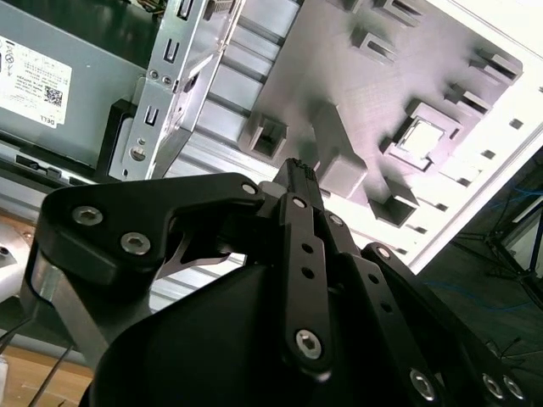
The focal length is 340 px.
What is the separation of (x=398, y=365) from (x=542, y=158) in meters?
1.575

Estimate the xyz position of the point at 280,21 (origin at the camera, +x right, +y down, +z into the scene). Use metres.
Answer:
(0.009, -0.169, 0.313)

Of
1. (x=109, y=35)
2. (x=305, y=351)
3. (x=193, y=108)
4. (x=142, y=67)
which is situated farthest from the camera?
(x=193, y=108)

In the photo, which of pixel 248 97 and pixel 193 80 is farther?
pixel 248 97

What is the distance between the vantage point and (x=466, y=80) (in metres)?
0.329

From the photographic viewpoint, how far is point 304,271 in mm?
87

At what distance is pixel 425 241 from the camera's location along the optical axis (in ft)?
1.459

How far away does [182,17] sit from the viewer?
161 millimetres

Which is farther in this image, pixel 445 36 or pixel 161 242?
pixel 445 36

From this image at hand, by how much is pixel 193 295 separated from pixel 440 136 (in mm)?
347

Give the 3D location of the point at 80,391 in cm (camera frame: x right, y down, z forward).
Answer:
(-50.4, 50.2, 87.8)

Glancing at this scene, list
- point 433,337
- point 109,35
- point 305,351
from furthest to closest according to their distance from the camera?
point 109,35
point 433,337
point 305,351

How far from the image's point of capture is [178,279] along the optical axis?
49.9 centimetres

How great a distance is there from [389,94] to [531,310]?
6.344ft

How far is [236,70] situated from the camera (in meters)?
0.339

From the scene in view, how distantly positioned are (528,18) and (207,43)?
11.67 inches

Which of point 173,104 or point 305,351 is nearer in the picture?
point 305,351

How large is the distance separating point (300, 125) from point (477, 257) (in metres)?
1.493

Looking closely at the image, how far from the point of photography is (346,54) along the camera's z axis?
1.055 feet

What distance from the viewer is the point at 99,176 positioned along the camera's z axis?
21.4cm

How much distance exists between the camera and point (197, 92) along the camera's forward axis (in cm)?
34.0

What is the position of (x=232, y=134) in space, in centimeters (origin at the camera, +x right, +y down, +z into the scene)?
(-4.3, -7.5, 37.5)

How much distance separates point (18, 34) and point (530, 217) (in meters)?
1.564
